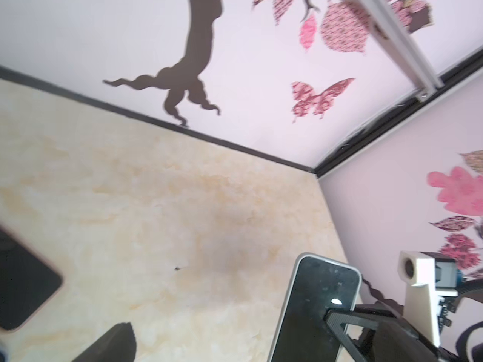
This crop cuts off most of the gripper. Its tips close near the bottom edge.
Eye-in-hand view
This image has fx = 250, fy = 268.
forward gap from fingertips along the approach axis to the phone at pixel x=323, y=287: 14.4 cm
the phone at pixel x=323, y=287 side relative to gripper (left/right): right
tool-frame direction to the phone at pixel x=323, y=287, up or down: down
